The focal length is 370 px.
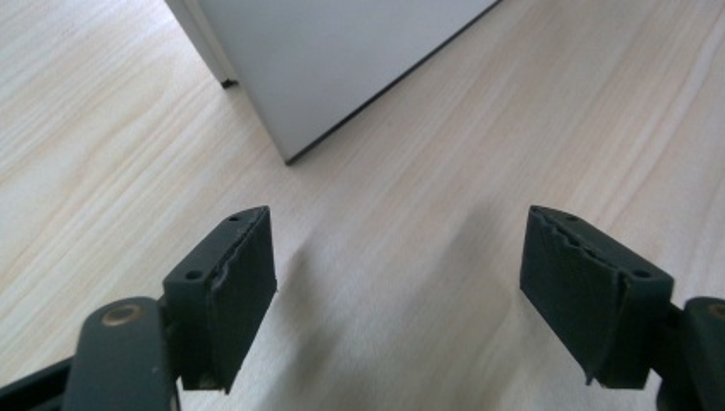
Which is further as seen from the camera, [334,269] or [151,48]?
[151,48]

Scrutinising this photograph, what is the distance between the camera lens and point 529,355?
105 millimetres

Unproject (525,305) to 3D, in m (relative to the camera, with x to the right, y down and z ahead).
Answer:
(0.049, 0.030, 0.111)

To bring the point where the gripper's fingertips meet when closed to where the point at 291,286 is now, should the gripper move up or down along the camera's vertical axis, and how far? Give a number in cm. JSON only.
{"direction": "down", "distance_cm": 1.8}

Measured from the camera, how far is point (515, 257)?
0.116 m

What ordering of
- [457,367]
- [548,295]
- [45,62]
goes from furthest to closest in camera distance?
[45,62], [457,367], [548,295]

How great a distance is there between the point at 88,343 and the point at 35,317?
0.090 metres

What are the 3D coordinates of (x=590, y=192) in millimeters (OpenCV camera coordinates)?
(75, -4, 121)

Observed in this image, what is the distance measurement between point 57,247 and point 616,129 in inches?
7.72

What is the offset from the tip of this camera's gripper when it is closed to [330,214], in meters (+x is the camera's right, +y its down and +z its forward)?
(-0.020, -0.004, 0.011)

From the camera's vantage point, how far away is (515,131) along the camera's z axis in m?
0.131

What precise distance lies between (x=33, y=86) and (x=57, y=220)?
63mm

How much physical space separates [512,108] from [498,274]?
6.1cm

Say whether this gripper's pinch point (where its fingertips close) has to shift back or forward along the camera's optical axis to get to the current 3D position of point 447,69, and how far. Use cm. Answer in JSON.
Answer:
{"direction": "forward", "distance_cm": 2.9}

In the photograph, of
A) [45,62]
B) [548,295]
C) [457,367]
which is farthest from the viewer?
[45,62]

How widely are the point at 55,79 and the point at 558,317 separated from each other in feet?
0.645

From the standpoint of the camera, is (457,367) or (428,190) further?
(428,190)

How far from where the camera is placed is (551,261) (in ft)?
0.268

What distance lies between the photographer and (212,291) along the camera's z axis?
6.4 cm

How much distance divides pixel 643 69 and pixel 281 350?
0.527ft

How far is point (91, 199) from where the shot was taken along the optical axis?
0.428 feet

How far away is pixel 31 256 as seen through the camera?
0.123 metres

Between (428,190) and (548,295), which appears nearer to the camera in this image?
(548,295)

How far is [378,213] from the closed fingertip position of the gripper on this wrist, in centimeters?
1.2

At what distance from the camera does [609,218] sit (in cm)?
11.8

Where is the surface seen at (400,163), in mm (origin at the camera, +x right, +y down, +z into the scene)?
(13, -15, 130)

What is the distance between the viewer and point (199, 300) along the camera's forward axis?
63 millimetres
